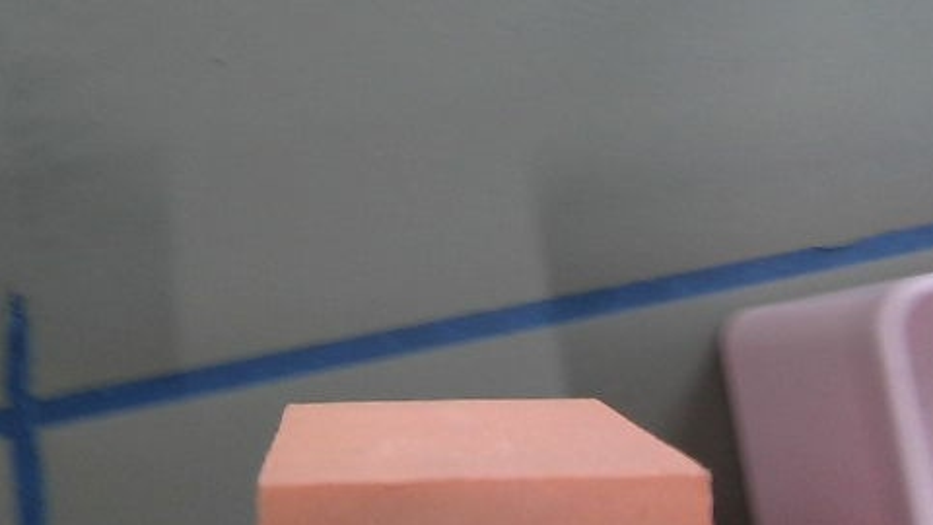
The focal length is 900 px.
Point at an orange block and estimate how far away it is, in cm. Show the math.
Pixel: (422, 520)
Opposite edges: (259, 518), (710, 518)
Apparent size = 710 − 259 = 451 px
True size ≈ 5.9 cm
Distance = focal length × true size / apparent size = 900 × 5.9 / 451 = 11.8 cm
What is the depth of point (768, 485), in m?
0.316
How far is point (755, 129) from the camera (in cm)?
34.7
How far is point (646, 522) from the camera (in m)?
0.117
